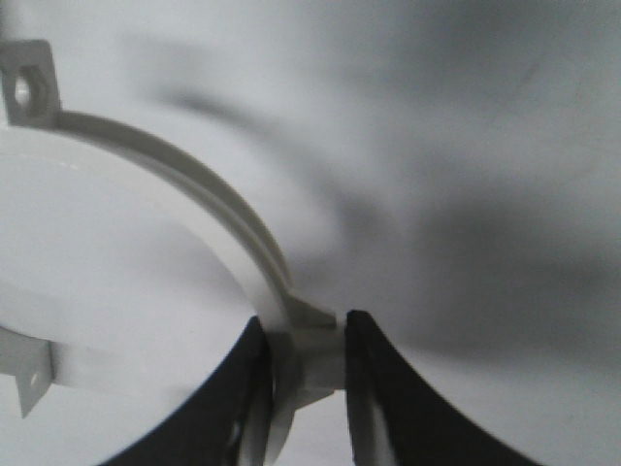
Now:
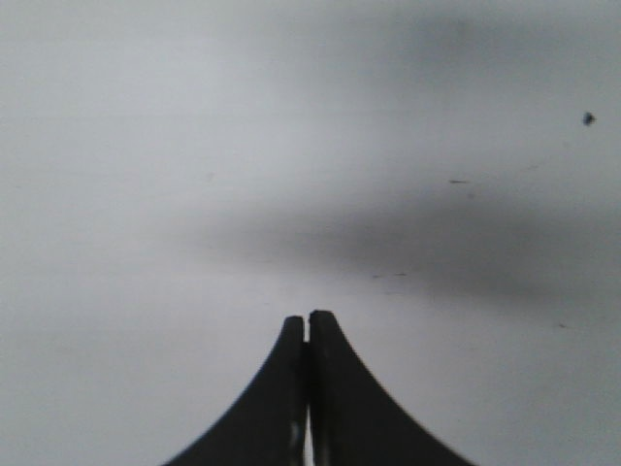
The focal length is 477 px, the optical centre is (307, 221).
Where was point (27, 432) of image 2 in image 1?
out of view
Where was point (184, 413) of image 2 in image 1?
out of view
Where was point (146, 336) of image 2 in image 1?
out of view
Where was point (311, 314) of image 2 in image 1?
on the gripper
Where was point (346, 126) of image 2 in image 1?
out of view
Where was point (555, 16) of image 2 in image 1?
out of view
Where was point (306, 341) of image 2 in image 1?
on the gripper
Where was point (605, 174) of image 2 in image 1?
out of view
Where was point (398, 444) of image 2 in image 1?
on the gripper
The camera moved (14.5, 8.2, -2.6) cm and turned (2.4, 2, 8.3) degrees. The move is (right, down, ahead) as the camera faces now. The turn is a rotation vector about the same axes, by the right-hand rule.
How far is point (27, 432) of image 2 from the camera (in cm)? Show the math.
Same point in image 1: out of view, so can't triangulate
Estimated depth ≈ 25.4 cm
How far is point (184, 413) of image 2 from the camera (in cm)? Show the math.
Same point in image 1: out of view, so can't triangulate
Estimated depth ≈ 25.1 cm
